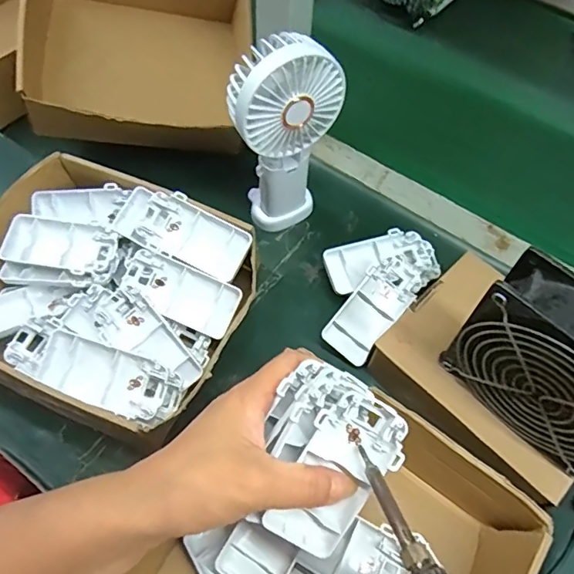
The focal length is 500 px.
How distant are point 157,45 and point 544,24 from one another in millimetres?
530

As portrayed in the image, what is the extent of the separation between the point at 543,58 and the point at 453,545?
61.7 cm

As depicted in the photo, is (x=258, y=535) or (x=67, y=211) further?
(x=67, y=211)

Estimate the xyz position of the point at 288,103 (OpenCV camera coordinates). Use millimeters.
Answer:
(1, -134, 365)

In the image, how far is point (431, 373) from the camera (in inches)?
15.02

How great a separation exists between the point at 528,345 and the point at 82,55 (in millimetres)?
537

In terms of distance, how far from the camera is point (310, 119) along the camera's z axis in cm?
39.1

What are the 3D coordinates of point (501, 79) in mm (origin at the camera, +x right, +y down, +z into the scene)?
(281, -273, 654)

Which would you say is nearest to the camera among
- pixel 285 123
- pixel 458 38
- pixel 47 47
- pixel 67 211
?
pixel 285 123

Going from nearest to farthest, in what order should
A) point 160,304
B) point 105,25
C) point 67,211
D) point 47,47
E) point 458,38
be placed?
1. point 160,304
2. point 67,211
3. point 47,47
4. point 105,25
5. point 458,38

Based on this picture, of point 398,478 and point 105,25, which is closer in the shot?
point 398,478

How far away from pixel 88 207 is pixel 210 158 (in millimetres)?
154

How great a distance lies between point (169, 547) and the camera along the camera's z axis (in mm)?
355

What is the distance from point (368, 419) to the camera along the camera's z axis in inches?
11.46

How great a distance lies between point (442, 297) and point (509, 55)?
1.440 ft

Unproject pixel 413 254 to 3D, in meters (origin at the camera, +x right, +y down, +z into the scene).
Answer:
(0.120, -0.030, 0.471)

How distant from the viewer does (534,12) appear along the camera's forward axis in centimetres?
71.0

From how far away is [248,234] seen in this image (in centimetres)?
41.2

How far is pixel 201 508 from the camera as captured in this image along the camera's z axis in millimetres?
255

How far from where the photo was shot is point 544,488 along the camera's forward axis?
34.3 cm

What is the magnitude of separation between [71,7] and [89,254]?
0.983 feet

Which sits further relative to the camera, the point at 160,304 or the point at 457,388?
the point at 160,304

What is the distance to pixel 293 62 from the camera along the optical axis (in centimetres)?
34.1
